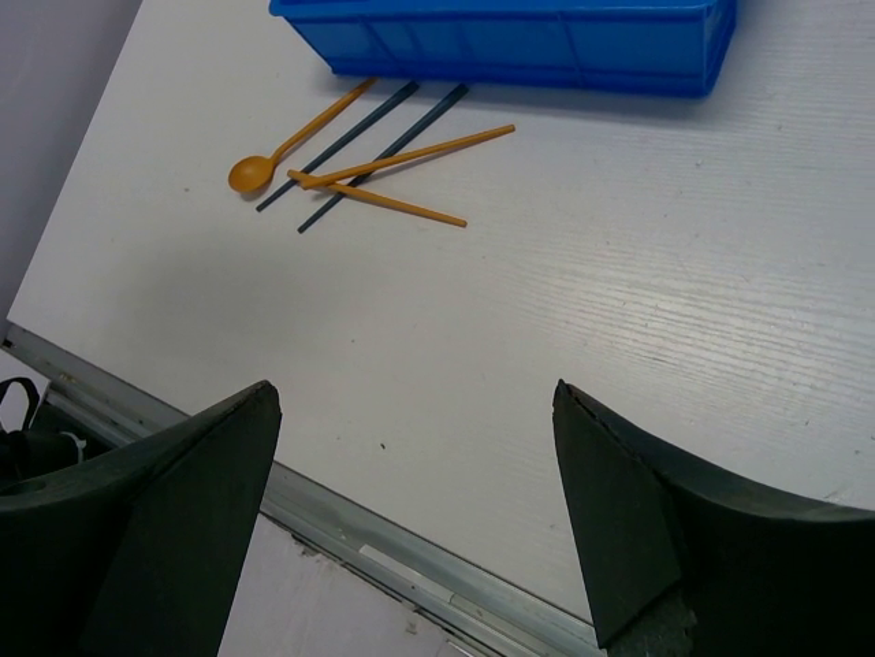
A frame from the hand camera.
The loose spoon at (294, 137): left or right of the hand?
left
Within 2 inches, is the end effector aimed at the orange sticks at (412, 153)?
no
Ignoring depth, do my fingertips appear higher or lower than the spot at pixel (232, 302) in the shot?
lower
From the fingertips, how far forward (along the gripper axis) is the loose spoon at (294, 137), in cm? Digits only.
38
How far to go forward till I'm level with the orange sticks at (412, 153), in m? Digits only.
0.30
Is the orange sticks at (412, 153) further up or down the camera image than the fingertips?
up
